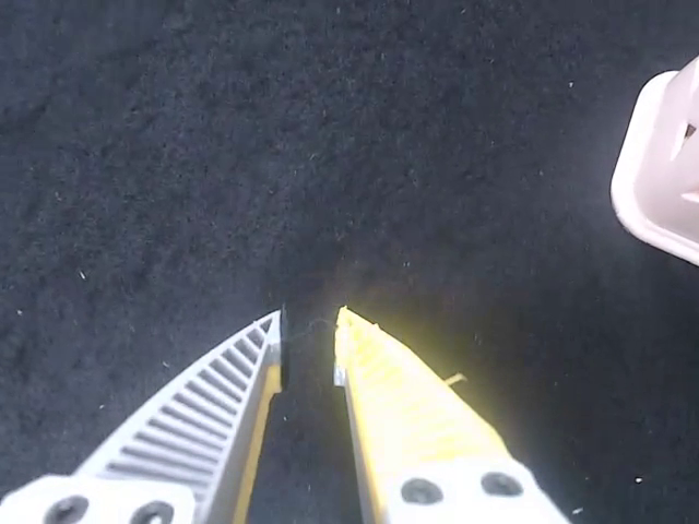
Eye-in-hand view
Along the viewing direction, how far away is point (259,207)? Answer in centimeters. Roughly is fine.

approx. 17 centimeters

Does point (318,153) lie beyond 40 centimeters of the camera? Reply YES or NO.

NO

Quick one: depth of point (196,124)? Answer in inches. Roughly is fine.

approx. 7 inches

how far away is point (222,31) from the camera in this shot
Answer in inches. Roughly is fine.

approx. 7 inches

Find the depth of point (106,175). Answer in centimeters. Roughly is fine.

approx. 17 centimeters

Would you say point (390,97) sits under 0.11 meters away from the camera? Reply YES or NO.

NO

